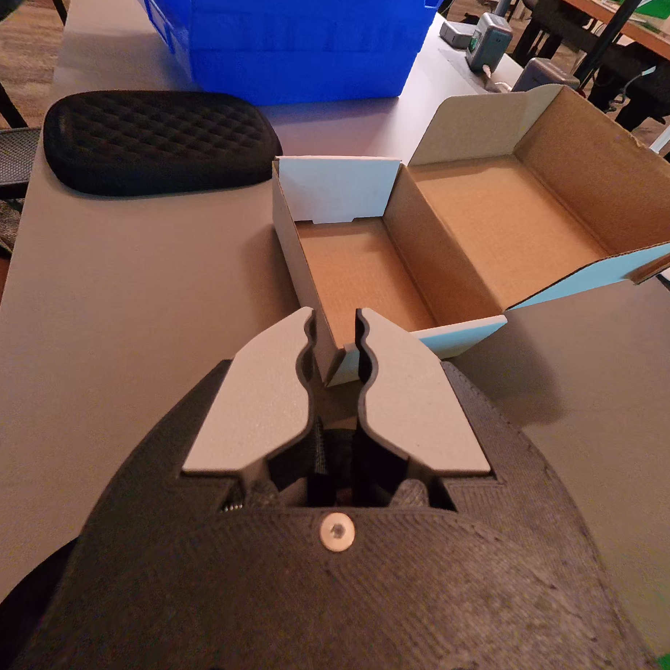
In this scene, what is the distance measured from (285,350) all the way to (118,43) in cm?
48.7

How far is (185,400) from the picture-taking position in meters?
0.080

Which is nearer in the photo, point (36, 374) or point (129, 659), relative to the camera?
point (129, 659)

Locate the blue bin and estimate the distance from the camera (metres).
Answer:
(290, 57), 0.305 metres

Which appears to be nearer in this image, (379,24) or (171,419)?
(171,419)

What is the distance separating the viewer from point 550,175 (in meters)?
0.229

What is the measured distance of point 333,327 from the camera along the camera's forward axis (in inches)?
8.13

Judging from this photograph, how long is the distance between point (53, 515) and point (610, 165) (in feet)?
1.239

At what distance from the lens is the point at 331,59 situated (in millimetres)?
324

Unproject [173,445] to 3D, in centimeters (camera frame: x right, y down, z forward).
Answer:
(-3.8, 2.6, 6.9)

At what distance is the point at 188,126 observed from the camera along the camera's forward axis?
0.260 meters

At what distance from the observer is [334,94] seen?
0.364 metres

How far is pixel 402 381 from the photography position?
0.286 ft

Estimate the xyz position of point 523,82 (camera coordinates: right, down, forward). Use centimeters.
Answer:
(28.8, -38.6, 43.9)

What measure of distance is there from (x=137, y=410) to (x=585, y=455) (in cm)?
28.3

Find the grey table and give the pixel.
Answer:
(139, 322)

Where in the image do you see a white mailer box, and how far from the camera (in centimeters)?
(351,269), 23.5 centimeters

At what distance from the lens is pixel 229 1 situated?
24.5 centimetres

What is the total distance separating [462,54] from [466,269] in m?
0.636

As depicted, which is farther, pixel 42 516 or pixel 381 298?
pixel 381 298
